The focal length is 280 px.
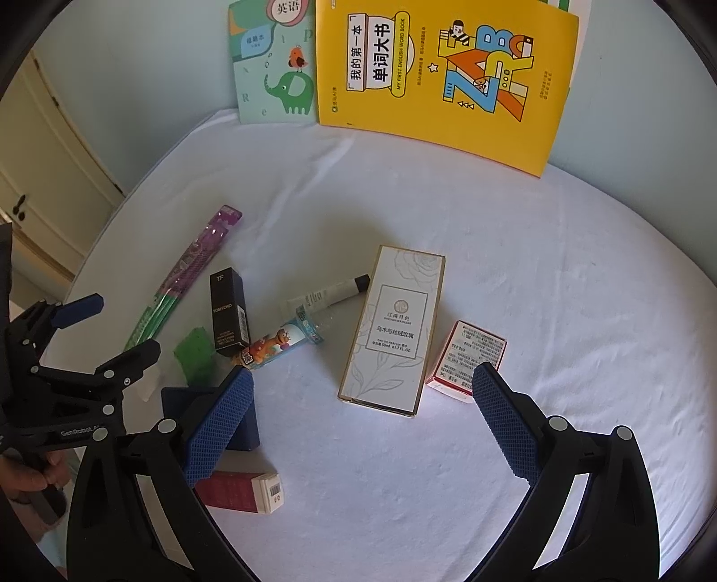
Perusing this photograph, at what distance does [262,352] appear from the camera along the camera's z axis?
0.652 ft

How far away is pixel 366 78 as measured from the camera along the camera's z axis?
0.924 feet

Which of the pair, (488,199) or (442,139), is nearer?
(488,199)

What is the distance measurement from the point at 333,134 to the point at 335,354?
0.998ft

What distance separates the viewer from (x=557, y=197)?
0.873ft

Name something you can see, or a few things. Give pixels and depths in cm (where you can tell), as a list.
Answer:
- cartoon wrapper (282, 343): 19.9 cm
- dark red box (242, 490): 14.5 cm
- tall white perfume box (395, 327): 16.7 cm
- teal elephant book (278, 76): 32.2 cm
- cream cabinet (41, 188)
- yellow word book (444, 76): 24.4 cm

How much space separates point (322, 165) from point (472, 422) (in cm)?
31.9

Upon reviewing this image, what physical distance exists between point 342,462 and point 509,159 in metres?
0.373

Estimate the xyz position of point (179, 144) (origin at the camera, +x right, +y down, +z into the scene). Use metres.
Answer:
(-0.384, -0.314, 0.423)

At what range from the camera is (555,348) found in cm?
19.6

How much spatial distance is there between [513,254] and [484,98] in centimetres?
19.3

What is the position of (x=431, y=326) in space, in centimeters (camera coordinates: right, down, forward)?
(4.3, 2.0, 16.6)

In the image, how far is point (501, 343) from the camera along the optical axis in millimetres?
163

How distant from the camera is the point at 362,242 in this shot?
25.8 centimetres

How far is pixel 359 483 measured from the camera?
0.169 metres

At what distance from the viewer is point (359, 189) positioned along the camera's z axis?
0.290 metres

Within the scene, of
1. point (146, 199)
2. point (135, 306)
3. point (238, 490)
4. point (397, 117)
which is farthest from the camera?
point (146, 199)
